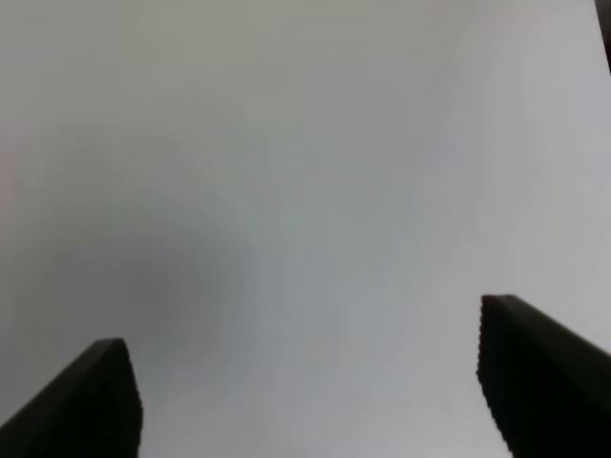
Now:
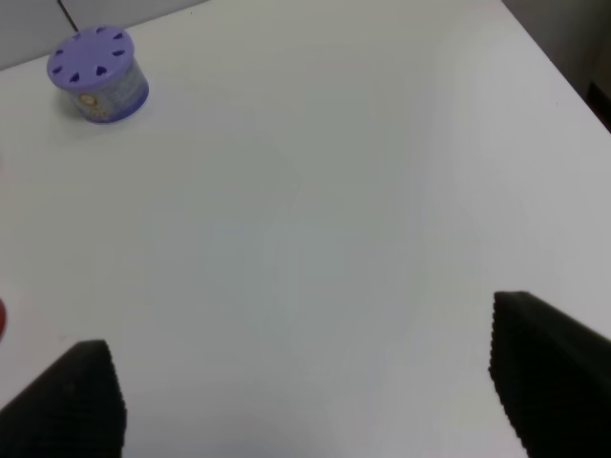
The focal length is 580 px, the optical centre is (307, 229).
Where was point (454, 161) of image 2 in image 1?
[506, 119]
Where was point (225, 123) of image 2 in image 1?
out of view
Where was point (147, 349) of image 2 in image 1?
[139, 230]
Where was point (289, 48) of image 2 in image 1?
out of view
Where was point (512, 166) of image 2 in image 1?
[561, 144]
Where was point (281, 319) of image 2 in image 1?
[280, 239]
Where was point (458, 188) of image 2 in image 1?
[499, 151]
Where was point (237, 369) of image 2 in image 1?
[224, 278]
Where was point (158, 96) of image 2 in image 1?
out of view
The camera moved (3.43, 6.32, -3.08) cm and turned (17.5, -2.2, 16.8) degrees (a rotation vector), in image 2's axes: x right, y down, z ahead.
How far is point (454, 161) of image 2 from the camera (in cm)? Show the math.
In image 1: (506, 119)
Lens distortion: small
Without the rotation = (506, 119) rotated by (-17.5, 2.2, -16.8) degrees = (511, 239)
Parallax in y = 239 - 161 = 78 px
Pixels from centre = 239 - 229 = 10 px
Depth = (focal length * move down - pixels from centre * move ahead) / parallax = (580 * 6.32 - 10 * (-3.08)) / 78 = (3665.6 - (-30.8)) / 78 = 3696.4 / 78 = 47.4 cm
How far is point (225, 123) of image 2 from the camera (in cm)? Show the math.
In image 1: out of view, so can't triangulate
Depth ≈ 52.5 cm
